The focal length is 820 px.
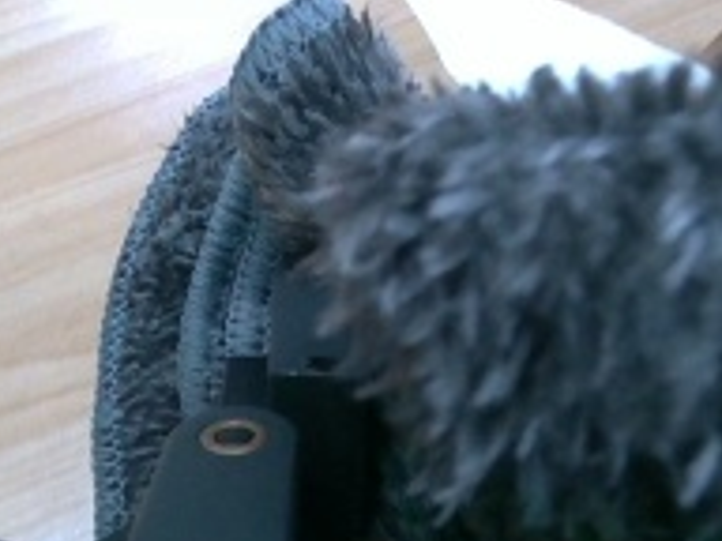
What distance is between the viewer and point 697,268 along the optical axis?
0.06m

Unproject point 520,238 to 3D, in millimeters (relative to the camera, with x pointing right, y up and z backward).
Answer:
(13, 2, -67)

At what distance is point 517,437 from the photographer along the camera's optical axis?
0.07 meters

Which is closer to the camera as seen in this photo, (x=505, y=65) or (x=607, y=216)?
(x=607, y=216)

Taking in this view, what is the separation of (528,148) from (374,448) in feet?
0.12

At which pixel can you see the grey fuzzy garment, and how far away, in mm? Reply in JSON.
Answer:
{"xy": [701, 343], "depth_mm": 60}

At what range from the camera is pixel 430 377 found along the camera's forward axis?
0.07 meters

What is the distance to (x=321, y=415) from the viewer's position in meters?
0.08

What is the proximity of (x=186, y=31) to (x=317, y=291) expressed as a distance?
0.614 feet

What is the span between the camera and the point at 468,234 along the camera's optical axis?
6.9 cm

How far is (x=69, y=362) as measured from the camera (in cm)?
19.9

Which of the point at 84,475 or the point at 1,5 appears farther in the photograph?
the point at 1,5

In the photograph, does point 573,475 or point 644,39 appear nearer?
point 573,475

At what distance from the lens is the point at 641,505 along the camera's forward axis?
6.1cm

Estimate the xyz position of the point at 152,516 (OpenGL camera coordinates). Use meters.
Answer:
(-0.017, -0.020, -0.064)

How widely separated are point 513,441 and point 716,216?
2.3 centimetres

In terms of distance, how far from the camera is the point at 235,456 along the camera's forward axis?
74mm
